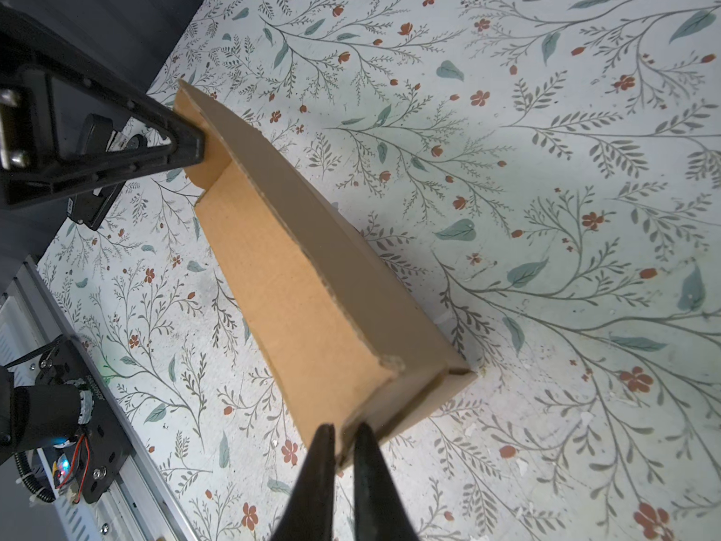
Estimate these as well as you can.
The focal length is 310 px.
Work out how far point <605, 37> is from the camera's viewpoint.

276 mm

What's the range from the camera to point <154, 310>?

375 mm

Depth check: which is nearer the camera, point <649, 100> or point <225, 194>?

point <225, 194>

